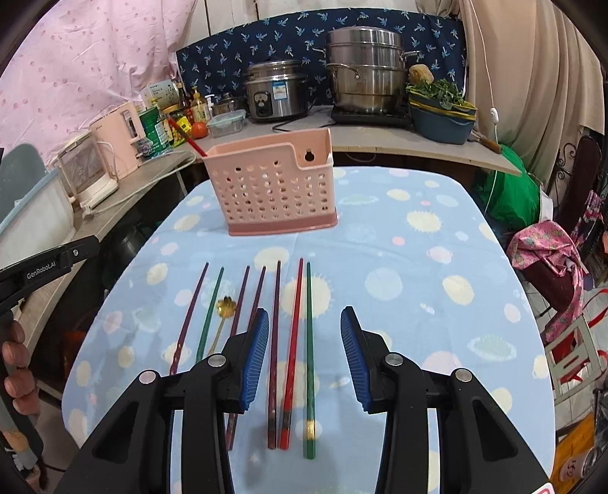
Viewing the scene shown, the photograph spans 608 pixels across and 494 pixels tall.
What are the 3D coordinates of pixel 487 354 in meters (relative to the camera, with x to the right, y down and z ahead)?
(0.206, 0.118, 0.186)

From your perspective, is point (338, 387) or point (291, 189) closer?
point (338, 387)

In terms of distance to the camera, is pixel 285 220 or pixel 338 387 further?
pixel 285 220

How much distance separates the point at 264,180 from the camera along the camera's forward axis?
12.76 inches

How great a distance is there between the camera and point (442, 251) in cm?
30.9

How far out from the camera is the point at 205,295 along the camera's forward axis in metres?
0.304

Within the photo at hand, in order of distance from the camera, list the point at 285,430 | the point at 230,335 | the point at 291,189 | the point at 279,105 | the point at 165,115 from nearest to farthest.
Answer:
the point at 285,430 → the point at 230,335 → the point at 291,189 → the point at 279,105 → the point at 165,115

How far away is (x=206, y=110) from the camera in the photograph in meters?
0.935

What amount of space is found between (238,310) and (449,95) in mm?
756

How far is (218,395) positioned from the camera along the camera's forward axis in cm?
6.2

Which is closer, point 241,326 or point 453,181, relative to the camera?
point 241,326

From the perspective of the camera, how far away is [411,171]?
512 mm

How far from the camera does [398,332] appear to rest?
9.13 inches

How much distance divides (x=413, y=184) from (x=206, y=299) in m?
0.454

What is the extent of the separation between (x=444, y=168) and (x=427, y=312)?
0.561 meters

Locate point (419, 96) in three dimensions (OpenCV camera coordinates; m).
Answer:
(0.347, -0.459, 0.555)

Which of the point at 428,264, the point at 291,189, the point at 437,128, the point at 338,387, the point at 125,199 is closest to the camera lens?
the point at 338,387

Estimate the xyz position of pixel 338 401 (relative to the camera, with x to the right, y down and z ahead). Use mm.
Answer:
(32, 145, 188)

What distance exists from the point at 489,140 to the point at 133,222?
1.238m

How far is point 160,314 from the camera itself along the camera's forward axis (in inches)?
11.28

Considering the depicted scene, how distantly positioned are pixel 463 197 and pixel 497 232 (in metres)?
0.543

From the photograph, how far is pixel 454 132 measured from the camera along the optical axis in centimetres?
56.1

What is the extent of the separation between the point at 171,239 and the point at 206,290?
0.181 metres
